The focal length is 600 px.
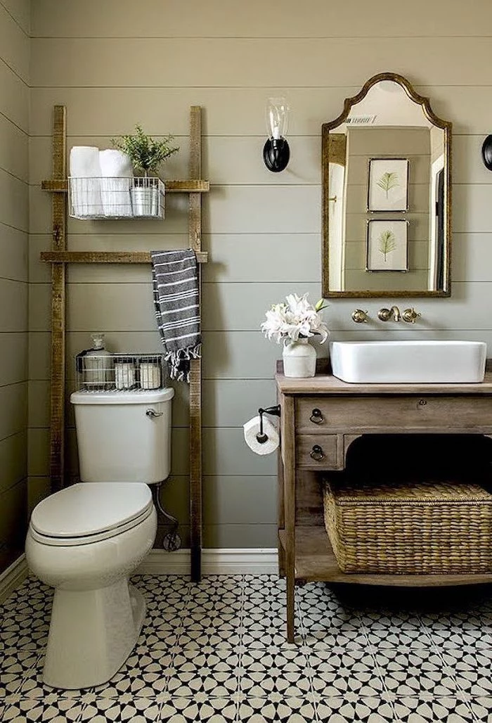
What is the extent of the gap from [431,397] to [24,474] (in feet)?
5.53

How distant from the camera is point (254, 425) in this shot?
219cm

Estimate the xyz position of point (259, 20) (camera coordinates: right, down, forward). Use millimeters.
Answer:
(54, -1413, 2465)

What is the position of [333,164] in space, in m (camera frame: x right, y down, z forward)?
(0.36, -0.81, 2.45)

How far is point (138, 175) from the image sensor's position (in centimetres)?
246

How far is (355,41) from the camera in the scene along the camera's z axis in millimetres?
2459

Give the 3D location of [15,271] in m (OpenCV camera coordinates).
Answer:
(-0.93, -0.36, 2.39)

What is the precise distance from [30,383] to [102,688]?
127cm

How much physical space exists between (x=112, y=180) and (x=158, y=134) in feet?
1.14

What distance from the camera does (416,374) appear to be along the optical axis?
202 centimetres

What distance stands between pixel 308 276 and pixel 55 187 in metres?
1.10

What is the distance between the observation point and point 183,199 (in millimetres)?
2494

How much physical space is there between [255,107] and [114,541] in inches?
70.7

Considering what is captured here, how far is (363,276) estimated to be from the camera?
2.47 m

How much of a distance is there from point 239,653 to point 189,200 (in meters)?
1.72

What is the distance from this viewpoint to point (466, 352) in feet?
6.61

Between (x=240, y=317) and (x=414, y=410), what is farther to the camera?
(x=240, y=317)

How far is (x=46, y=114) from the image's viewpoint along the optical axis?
8.18 ft

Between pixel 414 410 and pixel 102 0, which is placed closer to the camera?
pixel 414 410

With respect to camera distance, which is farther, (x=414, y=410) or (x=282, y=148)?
(x=282, y=148)

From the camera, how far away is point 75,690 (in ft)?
5.78
